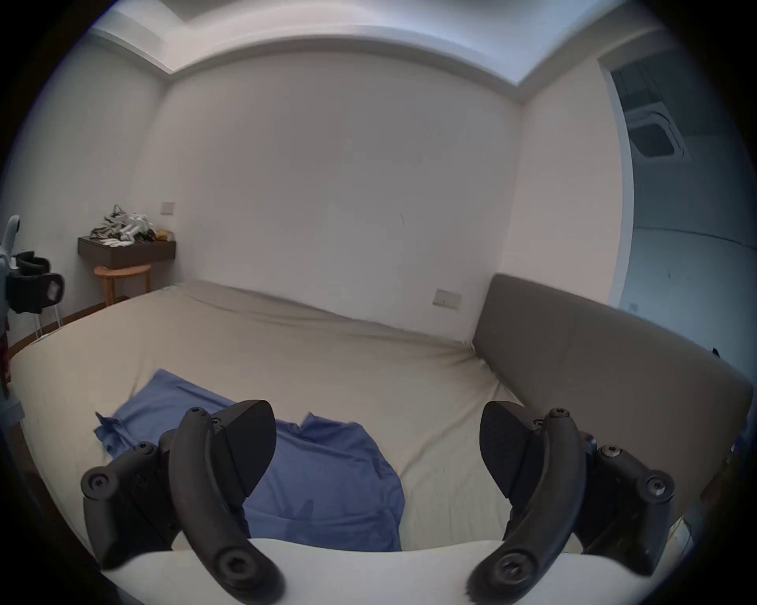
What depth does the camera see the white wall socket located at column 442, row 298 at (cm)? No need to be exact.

135 cm

